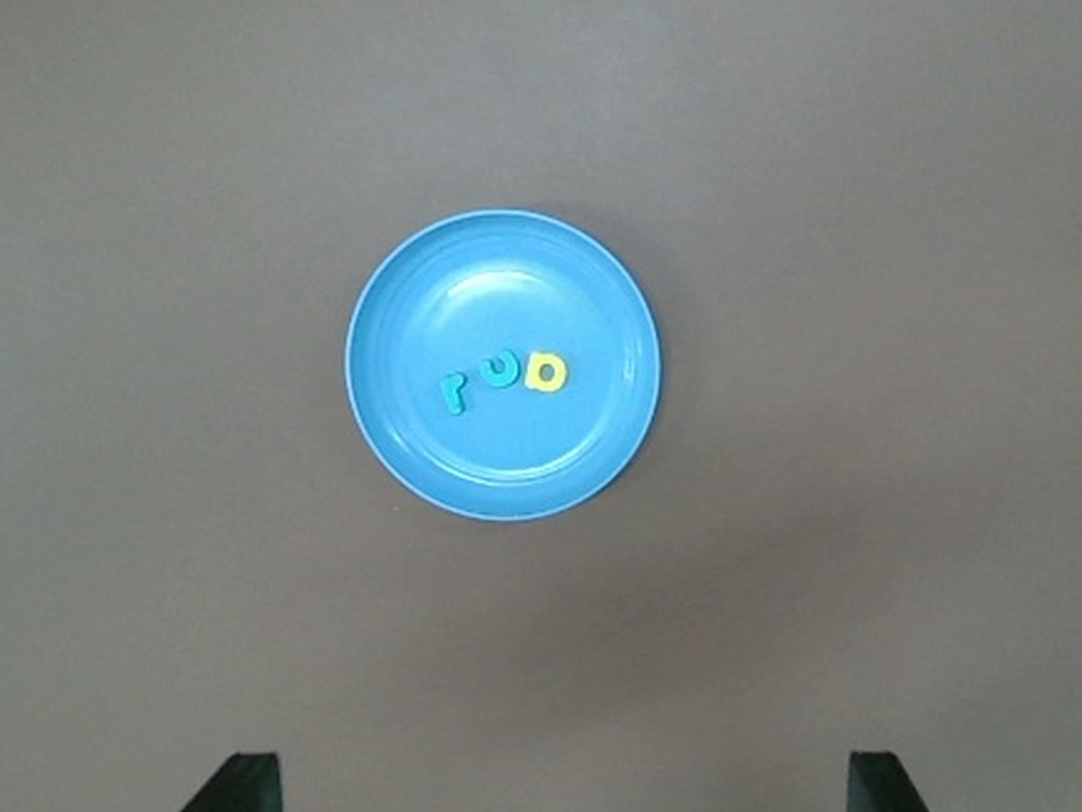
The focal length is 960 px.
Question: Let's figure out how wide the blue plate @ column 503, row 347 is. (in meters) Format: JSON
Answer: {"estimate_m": 0.197}

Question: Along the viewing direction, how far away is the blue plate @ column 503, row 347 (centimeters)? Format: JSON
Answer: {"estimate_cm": 61.9}

